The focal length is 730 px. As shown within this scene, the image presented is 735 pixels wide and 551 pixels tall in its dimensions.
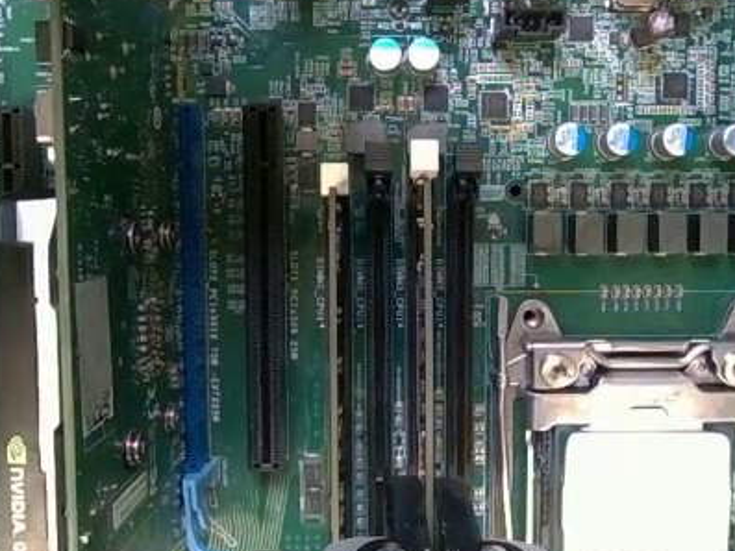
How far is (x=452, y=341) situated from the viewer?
184 millimetres

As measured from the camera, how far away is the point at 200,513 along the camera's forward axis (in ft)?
0.586

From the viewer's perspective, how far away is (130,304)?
0.463 ft

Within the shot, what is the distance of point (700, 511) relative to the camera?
18.3 centimetres

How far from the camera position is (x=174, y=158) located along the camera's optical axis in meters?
0.170

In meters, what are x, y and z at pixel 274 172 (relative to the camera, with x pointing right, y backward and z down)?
(-0.023, -0.182, -0.026)

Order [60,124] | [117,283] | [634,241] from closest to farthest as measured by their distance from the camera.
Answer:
1. [60,124]
2. [117,283]
3. [634,241]

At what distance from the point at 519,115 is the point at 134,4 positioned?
9.4cm

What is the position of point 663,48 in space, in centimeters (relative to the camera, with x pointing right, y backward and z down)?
(7.5, -18.3, -5.7)

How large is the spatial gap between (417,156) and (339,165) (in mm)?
18

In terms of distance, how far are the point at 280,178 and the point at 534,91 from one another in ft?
0.221

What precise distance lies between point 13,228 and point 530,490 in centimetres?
13.4

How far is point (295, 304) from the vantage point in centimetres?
18.6

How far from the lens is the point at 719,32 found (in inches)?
7.20

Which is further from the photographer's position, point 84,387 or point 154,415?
point 154,415

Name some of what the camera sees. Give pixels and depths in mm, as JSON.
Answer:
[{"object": "graphics card", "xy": [23, 437], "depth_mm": 118}, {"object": "white latch", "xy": [423, 158], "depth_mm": 166}, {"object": "CPU socket", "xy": [648, 472], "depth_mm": 182}]

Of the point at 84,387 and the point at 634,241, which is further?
the point at 634,241

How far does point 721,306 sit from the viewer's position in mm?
186
